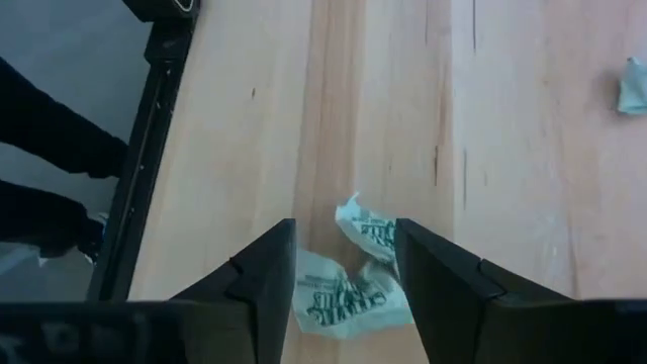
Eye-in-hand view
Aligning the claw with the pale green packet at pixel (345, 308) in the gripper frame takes 0.1 cm to the left and 3.4 cm down.
